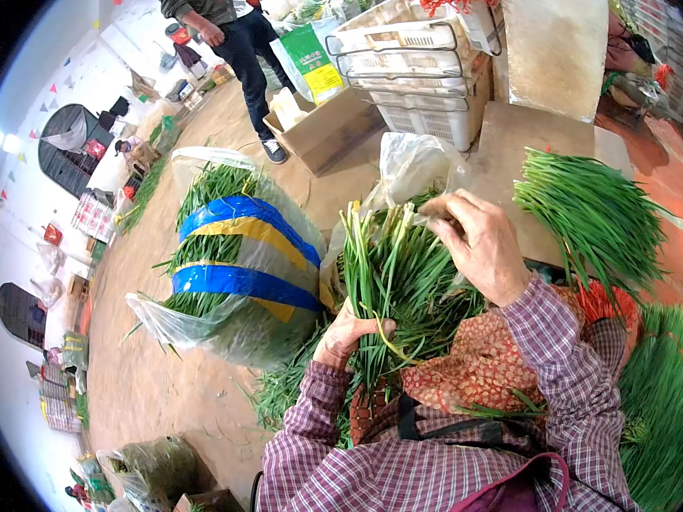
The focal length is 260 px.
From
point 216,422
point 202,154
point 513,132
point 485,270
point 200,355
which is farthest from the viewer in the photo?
point 200,355

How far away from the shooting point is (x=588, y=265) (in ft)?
1.060

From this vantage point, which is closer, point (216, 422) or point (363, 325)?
point (363, 325)

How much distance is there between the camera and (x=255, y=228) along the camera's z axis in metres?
0.568

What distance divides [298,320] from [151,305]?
41.9 cm

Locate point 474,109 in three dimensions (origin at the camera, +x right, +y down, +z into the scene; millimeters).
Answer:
(488, -561, 787)

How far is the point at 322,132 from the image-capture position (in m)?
1.073

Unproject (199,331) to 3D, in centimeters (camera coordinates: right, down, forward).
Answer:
(-30.4, 15.8, 48.3)

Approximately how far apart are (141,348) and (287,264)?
5.651 ft

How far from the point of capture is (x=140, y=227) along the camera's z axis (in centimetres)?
245.5

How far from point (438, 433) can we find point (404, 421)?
0.064 metres

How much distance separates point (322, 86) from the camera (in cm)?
105.6

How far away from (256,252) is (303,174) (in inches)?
35.08

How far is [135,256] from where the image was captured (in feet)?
6.833

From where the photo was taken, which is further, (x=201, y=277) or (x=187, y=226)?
(x=187, y=226)

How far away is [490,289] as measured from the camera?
0.214 metres

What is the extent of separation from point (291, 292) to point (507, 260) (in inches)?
22.99

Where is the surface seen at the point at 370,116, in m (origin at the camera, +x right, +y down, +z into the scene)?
(0.121, -0.642, 1.086)

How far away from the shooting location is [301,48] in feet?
3.001

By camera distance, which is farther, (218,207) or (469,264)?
(218,207)

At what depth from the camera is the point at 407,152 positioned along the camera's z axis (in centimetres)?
49.4

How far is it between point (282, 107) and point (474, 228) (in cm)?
111.5

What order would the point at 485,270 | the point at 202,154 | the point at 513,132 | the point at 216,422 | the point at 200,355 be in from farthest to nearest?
1. the point at 200,355
2. the point at 216,422
3. the point at 202,154
4. the point at 513,132
5. the point at 485,270
